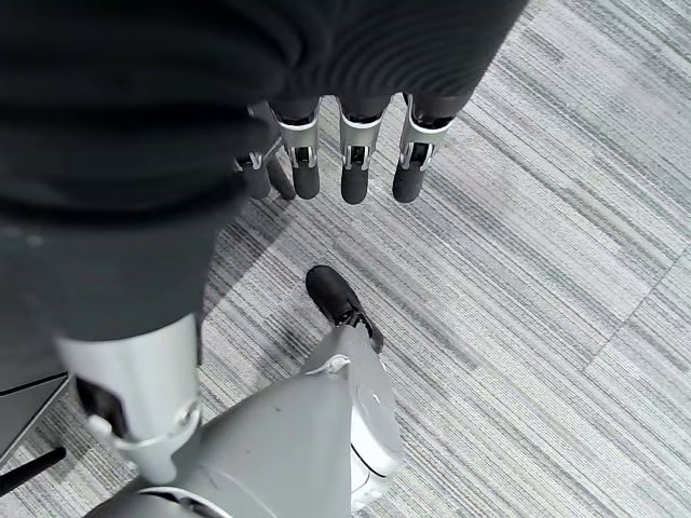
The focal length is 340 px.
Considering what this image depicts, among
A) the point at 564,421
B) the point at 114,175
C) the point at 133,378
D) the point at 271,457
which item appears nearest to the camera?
the point at 114,175

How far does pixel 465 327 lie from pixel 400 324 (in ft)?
0.366

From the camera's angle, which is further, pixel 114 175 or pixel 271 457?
pixel 271 457

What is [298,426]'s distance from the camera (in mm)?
167

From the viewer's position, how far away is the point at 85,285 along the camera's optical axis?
5.7 cm

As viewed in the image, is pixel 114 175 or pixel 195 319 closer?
pixel 114 175

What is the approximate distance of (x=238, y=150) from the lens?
6.4 centimetres

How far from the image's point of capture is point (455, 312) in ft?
1.937

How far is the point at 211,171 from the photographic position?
2.40 inches

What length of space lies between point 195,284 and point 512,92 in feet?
2.402

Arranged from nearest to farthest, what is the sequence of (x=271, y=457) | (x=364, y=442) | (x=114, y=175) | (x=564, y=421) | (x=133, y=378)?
1. (x=114, y=175)
2. (x=133, y=378)
3. (x=271, y=457)
4. (x=364, y=442)
5. (x=564, y=421)

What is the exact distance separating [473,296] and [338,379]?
0.400 metres

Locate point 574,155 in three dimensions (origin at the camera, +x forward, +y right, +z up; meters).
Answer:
(0.596, 0.429, 0.209)

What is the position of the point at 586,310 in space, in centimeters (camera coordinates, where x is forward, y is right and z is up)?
(57.3, 43.2, -5.9)

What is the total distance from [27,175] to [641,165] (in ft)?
2.660

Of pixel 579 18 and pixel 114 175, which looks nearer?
pixel 114 175

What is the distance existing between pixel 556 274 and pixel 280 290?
0.480 meters

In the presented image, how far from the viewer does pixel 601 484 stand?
55.0 centimetres

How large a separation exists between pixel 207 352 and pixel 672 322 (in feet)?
2.609

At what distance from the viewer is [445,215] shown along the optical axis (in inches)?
23.91

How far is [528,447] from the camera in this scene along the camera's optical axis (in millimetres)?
564

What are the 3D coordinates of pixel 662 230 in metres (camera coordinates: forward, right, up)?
(0.573, 0.563, 0.076)

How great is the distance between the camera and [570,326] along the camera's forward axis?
0.573 metres
